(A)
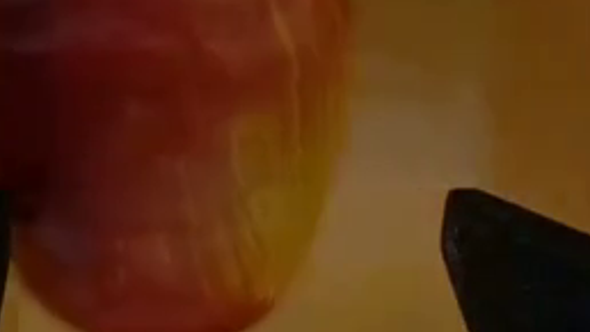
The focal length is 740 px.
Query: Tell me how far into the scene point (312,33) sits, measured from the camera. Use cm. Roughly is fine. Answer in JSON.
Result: {"value_cm": 10}
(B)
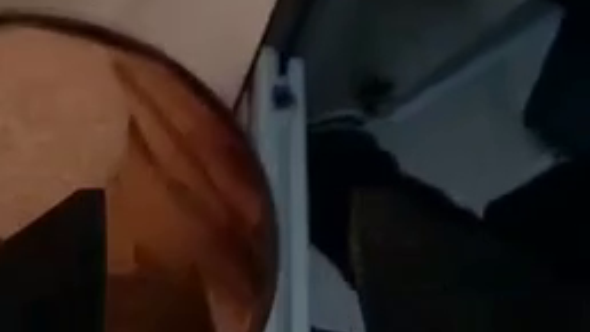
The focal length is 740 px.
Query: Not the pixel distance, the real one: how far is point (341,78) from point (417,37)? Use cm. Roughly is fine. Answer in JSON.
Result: {"value_cm": 4}
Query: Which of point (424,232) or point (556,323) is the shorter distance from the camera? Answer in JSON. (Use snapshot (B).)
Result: {"value": "point (556,323)"}
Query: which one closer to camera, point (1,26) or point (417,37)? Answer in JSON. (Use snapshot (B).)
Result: {"value": "point (1,26)"}
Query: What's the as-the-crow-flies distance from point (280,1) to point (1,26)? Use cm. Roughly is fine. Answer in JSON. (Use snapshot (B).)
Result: {"value_cm": 11}
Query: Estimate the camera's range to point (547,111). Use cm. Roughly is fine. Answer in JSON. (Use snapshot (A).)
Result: {"value_cm": 17}
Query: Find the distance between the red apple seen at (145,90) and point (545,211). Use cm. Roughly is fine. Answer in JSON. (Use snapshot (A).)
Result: {"value_cm": 11}
